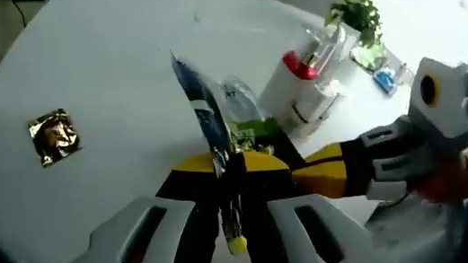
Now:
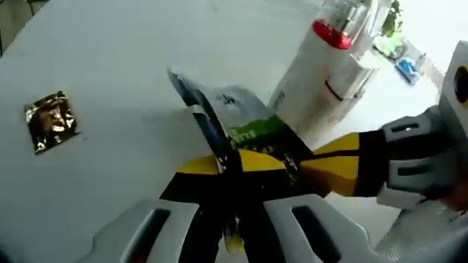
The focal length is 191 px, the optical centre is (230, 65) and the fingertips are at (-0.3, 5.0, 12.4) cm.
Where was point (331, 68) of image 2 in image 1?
[297, 95]
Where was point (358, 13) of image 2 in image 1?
[324, 48]
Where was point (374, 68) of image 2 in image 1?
[339, 94]
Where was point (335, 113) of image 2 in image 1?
[303, 132]
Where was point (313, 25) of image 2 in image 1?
[283, 57]
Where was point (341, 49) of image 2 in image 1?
[307, 80]
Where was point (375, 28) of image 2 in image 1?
[345, 52]
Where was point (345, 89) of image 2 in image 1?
[310, 113]
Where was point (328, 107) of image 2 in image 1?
[297, 127]
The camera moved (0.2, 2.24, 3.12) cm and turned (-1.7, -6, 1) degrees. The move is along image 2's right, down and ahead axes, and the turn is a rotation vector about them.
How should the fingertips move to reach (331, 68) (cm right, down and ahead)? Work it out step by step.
Match in image 1: (297, 95)
Lens distortion: noticeable, but triangulation still works here
With the camera's turn undone = (297, 95) rotated by (1.7, 6, -1) degrees = (321, 89)
Disparity in y = 89 − 68 = 21 px
Pixels from centre = 89 − 65 = 24 px
Depth = (focal length × move down − pixels from centre × move ahead) ÷ disparity = (191 × 2.24 − 24 × 3.12) ÷ 21 = (427.84 − 74.88) ÷ 21 = 352.96 ÷ 21 = 16.8 cm
Right of the camera ≈ 9.8 cm
Down from the camera ≈ 0.3 cm
From the fingertips = (right, down, depth) − fingertips = (9.8, 0.3, 16.8) − (-0.3, 5.0, 12.4) = (10.1, -4.7, 4.4) cm
Between the fingers? no
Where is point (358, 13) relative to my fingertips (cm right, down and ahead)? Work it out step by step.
Match in image 1: (324, 48)
Lens distortion: too large to triangulate
Depth by eye ≈ 13.8 cm
Right of the camera ≈ 11.5 cm
Down from the camera ≈ -4.7 cm
From the fingertips = (right, down, depth) − fingertips = (11.5, -4.7, 13.8) − (-0.3, 5.0, 12.4) = (11.8, -9.7, 1.4) cm
Between the fingers? no
